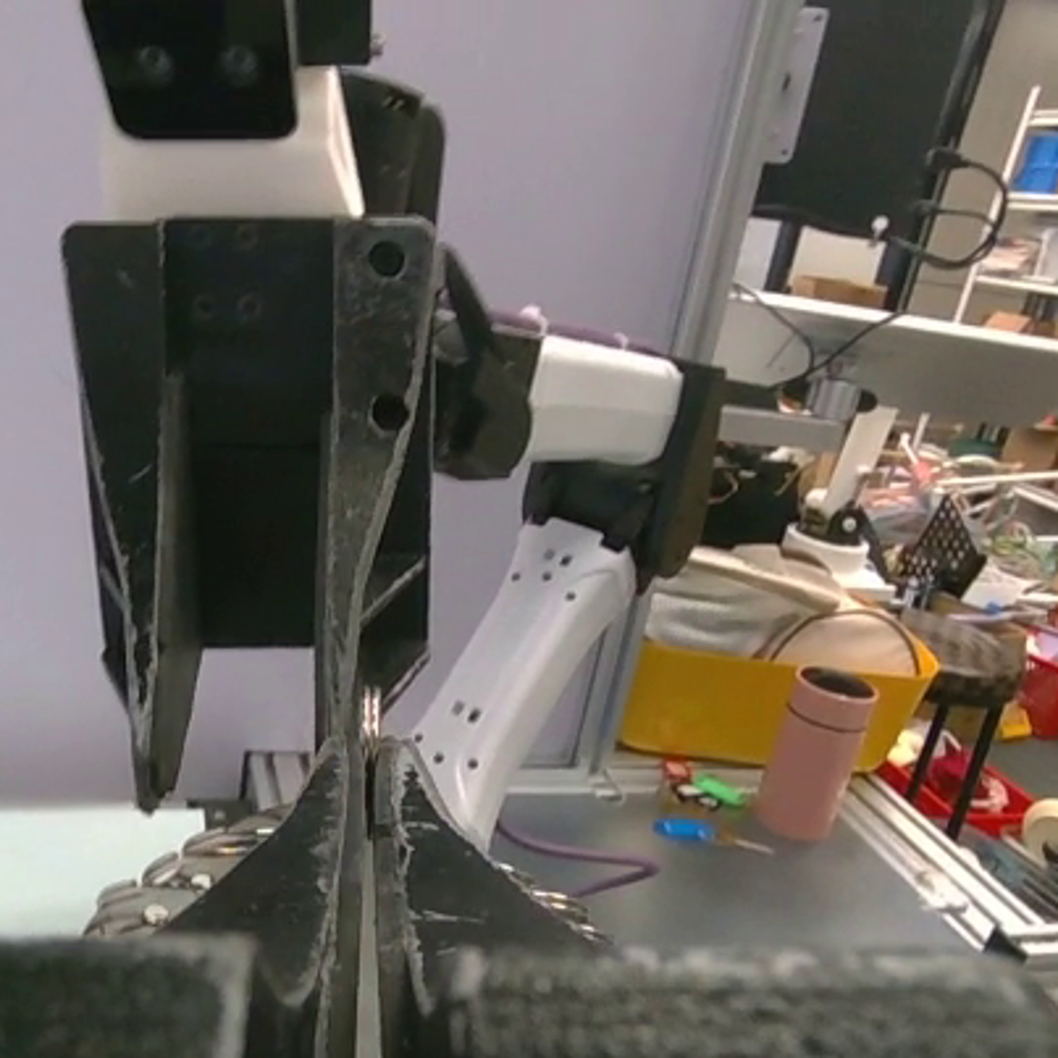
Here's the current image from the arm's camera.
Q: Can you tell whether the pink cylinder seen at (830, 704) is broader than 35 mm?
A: yes
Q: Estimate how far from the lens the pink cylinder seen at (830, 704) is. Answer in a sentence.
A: It's 809 mm away.
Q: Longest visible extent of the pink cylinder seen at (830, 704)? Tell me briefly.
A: Somewhere around 142 mm.
